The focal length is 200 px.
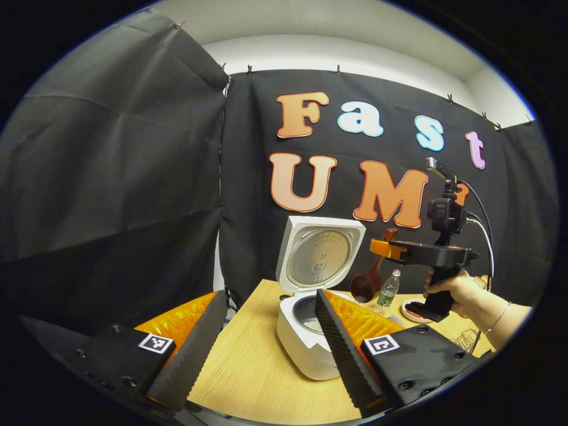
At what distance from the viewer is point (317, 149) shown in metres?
0.86

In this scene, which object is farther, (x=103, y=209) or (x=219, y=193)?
(x=219, y=193)

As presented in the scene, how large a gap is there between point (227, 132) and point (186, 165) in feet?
1.31

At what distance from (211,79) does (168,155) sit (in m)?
0.62

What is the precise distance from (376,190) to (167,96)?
986 millimetres

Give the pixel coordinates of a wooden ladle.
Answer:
(364, 288)

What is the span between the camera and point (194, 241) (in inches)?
31.93

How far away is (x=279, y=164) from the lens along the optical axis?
91.5 centimetres

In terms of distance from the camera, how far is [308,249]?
48.3cm

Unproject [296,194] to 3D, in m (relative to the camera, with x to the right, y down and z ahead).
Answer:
(0.058, -0.097, 0.909)

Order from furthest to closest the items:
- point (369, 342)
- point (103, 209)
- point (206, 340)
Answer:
point (103, 209) → point (206, 340) → point (369, 342)

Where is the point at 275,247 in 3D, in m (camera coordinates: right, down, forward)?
(-0.042, 0.203, 0.970)

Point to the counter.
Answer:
[250, 375]

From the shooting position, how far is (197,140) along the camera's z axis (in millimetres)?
772

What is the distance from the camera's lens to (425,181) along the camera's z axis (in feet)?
2.40

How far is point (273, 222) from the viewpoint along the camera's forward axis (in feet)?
3.15

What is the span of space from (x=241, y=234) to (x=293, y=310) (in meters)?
0.66

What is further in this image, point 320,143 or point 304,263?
point 320,143

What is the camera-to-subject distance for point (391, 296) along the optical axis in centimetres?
56.3
